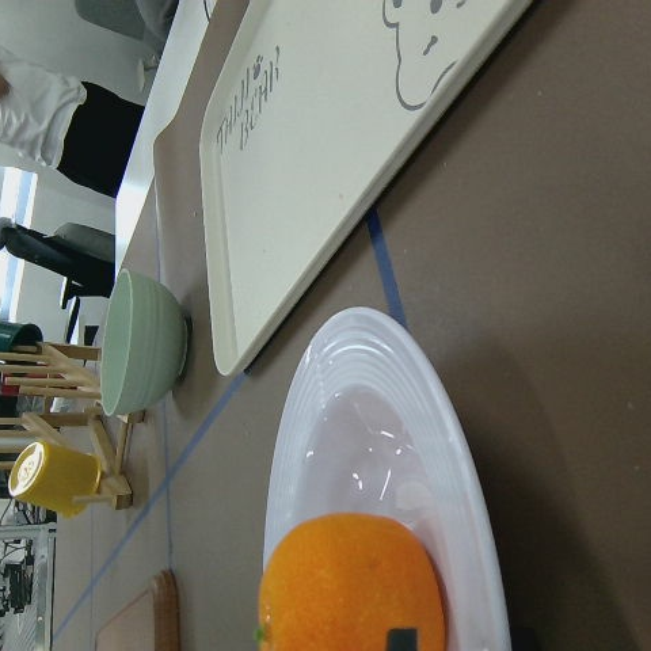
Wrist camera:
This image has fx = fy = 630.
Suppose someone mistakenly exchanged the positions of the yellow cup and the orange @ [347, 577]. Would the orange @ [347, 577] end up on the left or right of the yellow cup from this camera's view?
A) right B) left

B)

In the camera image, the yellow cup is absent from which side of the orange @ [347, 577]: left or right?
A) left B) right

B)

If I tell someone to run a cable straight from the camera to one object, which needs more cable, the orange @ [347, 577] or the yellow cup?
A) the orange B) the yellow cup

B)

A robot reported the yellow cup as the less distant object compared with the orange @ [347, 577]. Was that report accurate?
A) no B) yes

A)

